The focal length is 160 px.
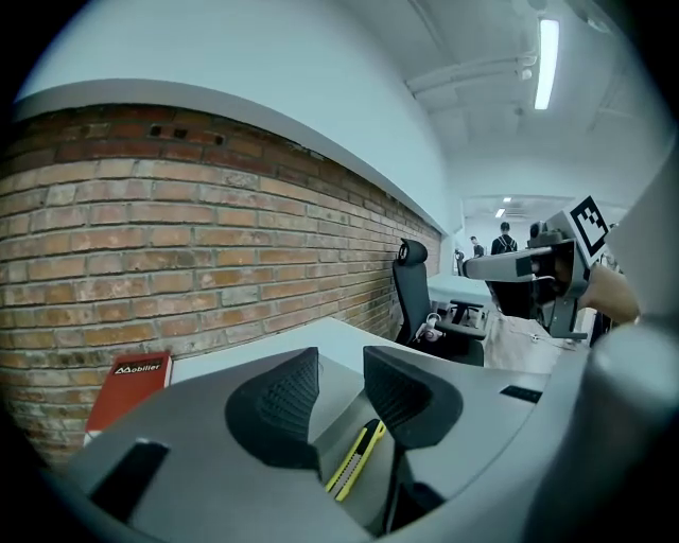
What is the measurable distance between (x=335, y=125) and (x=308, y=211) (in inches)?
12.61

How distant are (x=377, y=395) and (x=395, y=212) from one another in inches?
45.07

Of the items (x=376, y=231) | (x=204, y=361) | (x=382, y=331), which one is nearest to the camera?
(x=204, y=361)

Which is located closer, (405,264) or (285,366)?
(285,366)

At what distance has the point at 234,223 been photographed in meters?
0.39

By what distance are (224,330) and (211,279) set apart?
15.0 centimetres

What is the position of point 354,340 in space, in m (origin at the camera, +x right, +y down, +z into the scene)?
(0.047, 0.230, 0.497)

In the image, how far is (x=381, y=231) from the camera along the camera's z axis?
36.76 inches

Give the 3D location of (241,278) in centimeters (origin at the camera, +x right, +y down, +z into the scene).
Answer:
(-28.3, 2.2, 41.7)

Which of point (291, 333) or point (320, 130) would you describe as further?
point (291, 333)

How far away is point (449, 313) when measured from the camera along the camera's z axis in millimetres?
2469

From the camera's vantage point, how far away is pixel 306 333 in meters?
0.53

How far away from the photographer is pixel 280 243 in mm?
498

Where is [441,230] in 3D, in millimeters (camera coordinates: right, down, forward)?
(1401, -554, 1974)

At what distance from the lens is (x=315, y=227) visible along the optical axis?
1.942ft

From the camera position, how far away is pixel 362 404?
24.8 centimetres

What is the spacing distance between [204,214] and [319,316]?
1.749 feet

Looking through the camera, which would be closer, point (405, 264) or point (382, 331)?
point (405, 264)

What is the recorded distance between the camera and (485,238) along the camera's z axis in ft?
12.91

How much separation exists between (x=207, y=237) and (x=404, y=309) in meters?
0.91

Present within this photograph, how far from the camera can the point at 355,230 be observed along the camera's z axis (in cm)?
76.5

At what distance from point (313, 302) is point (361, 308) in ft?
1.10

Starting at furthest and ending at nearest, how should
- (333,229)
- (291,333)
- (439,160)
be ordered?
1. (439,160)
2. (333,229)
3. (291,333)
